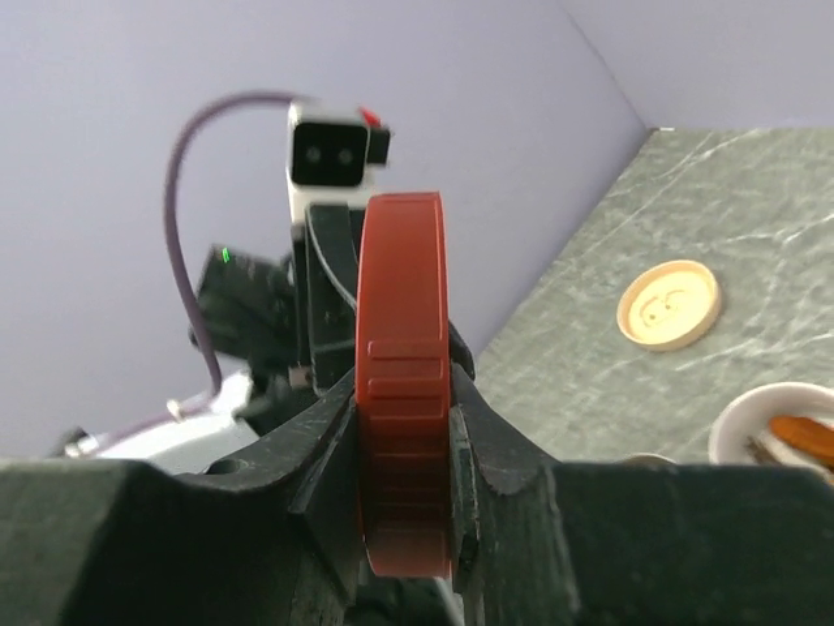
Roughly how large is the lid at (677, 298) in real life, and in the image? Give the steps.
True size: about 11.6 cm
Opposite edges: (634, 342), (708, 268)
Size in the image = sqrt((708 - 634)^2 + (342 - 268)^2) = 105 px
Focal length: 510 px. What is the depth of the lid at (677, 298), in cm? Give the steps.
Depth = focal length * true size / size in the image = 510 * 11.6 / 105 = 56.3 cm
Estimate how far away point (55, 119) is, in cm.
58.9
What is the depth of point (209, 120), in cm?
63.6
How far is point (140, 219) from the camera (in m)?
0.65
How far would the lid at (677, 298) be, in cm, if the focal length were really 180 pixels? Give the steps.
Depth = focal length * true size / size in the image = 180 * 11.6 / 105 = 19.9 cm
